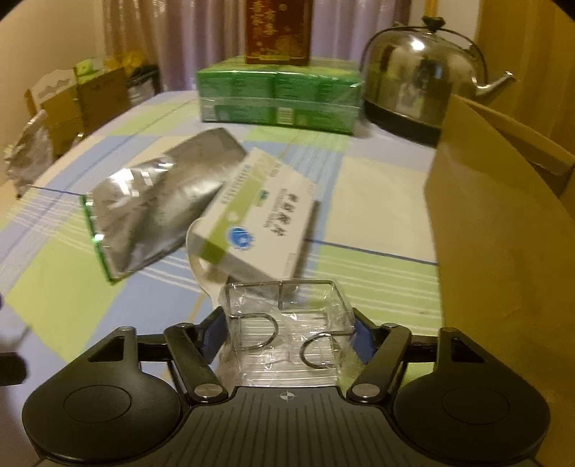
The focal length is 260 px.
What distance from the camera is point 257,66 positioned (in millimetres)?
360

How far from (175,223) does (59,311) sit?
0.133 m

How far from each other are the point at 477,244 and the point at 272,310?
0.136 metres

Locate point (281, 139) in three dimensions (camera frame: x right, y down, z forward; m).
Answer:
(-0.006, -0.156, 0.366)

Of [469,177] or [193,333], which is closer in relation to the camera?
[193,333]

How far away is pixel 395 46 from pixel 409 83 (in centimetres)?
7.5

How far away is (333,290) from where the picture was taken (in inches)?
5.64

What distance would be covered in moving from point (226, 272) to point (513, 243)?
0.170 meters

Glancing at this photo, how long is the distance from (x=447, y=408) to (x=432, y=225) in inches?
9.31

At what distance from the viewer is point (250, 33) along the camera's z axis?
33.6cm

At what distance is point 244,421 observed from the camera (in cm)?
4.6

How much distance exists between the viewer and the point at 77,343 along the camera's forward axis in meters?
0.146

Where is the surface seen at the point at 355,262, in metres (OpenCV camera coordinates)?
(0.057, 0.011, 0.215)

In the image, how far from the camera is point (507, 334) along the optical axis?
0.295 feet

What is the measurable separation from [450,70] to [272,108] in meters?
0.315

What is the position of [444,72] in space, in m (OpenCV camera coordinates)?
(0.267, -0.295, 0.320)

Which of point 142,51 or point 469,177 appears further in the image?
point 142,51

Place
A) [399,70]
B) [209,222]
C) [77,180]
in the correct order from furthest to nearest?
[399,70] > [77,180] > [209,222]

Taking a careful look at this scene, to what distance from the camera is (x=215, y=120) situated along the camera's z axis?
40.8 centimetres

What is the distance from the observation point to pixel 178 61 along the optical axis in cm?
118.2

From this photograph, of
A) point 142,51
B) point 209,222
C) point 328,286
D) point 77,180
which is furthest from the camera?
point 142,51

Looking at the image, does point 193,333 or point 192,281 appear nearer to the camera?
point 193,333

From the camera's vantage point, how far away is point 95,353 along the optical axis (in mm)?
62
